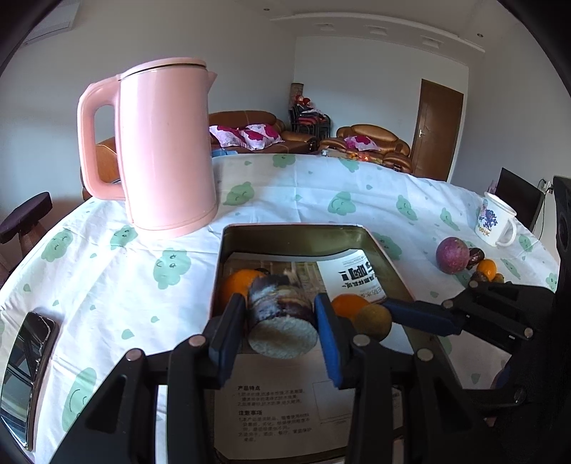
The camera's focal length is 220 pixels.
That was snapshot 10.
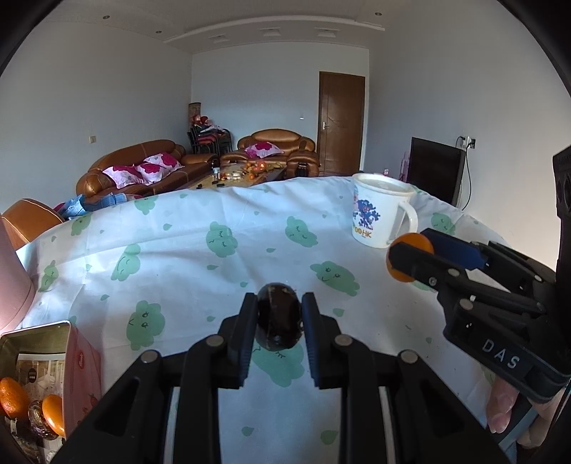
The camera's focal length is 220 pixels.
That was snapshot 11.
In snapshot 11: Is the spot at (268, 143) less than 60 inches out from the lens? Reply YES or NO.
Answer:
NO.
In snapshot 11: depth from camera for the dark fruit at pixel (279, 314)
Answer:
4.5 inches.
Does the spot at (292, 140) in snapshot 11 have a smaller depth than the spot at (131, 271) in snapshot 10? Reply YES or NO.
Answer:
NO.
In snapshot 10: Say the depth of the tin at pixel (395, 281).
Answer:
6.5 inches.
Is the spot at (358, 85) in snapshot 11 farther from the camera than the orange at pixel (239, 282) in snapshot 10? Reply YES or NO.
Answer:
YES.
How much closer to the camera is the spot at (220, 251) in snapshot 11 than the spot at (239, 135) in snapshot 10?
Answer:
78.2 inches.
